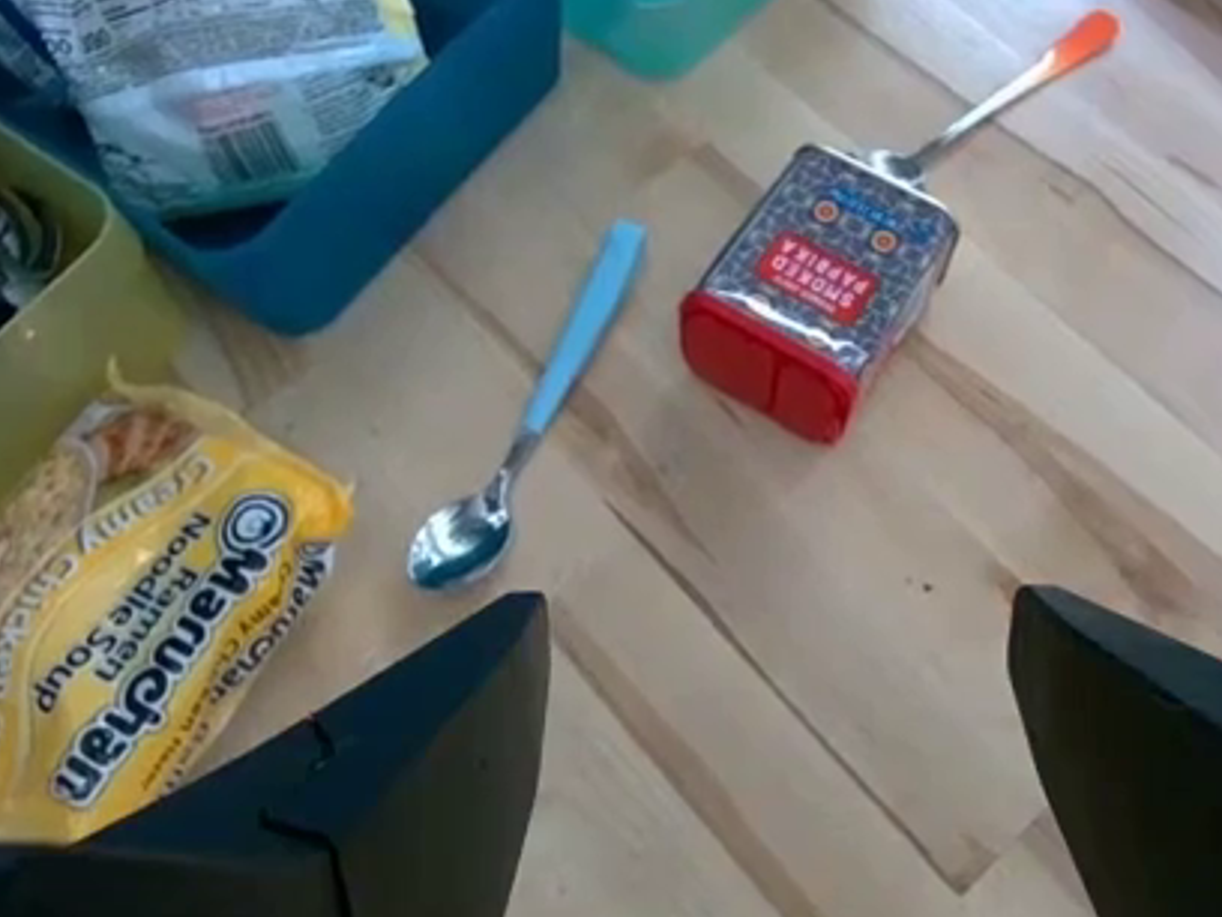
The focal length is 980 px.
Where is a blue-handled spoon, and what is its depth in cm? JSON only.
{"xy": [462, 540], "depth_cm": 32.1}
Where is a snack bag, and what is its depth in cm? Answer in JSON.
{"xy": [49, 687], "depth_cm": 27.2}
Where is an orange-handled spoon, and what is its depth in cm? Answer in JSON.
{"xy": [1082, 46], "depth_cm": 41.8}
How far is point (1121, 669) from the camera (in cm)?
8.9
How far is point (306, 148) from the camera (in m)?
0.358
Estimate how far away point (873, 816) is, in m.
0.301
